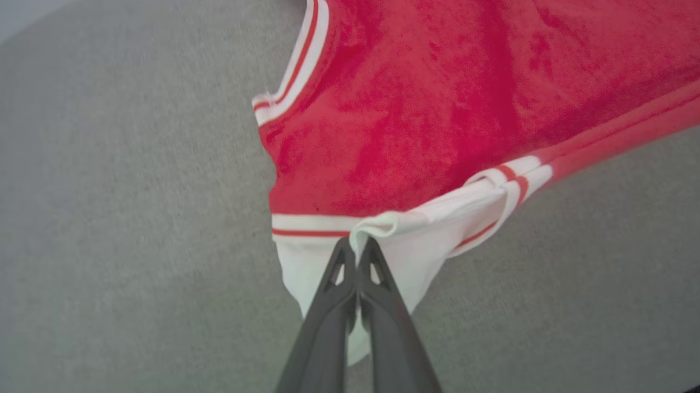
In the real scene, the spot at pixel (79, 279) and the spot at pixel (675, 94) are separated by 16 in, point to point.
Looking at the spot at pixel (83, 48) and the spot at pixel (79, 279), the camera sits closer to the spot at pixel (79, 279).
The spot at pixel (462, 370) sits 6 in from the camera.
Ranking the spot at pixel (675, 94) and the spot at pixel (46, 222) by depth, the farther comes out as the spot at pixel (46, 222).
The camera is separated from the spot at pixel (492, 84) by 7 in.
